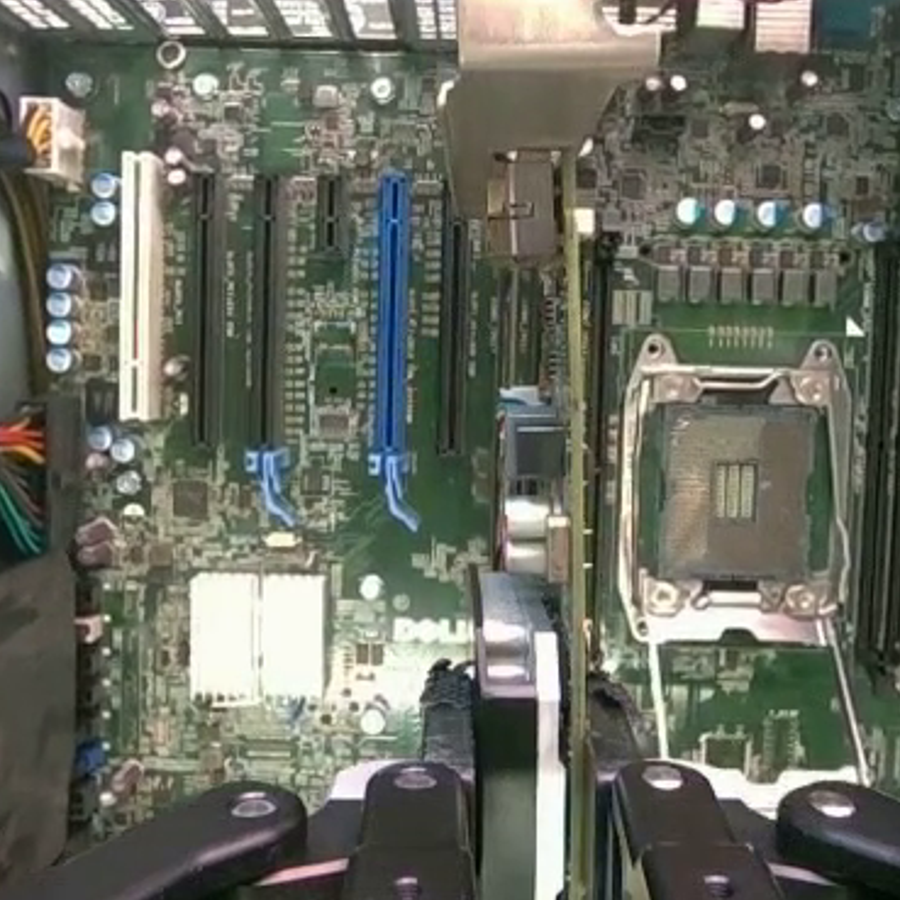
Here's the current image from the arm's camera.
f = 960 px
(1) Any idea how wide the CPU socket is?
Solution: Around 7.5cm.
(2) How far does the motherboard at 298,350 sit from the CPU socket at 732,464?
Solution: Around 14.9cm.
(3) What's the z-distance of the motherboard at 298,350 from the camera?
Solution: Around 31.8cm.
